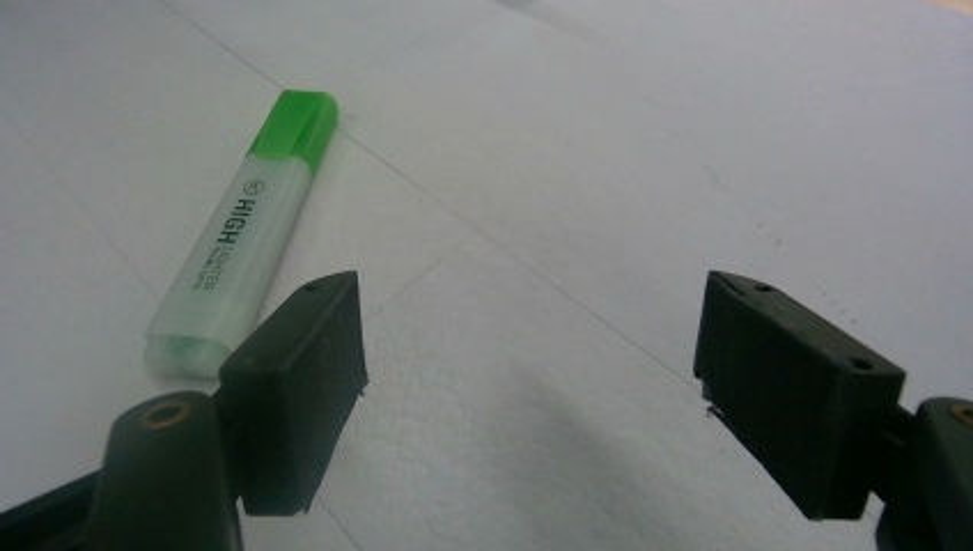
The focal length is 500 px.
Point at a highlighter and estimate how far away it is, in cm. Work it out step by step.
Position in the image: (246, 235)
Edge pixels: (211, 218), (279, 256)
Span in pixels = √((279 − 211)² + (256 − 218)²) = 78 px
Real span ≈ 2.5 cm
Depth = focal length × real span ÷ span in pixels = 500 × 2.5 ÷ 78 = 16.0 cm
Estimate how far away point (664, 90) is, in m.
0.23
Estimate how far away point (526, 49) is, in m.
0.25
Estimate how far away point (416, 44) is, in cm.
24.7
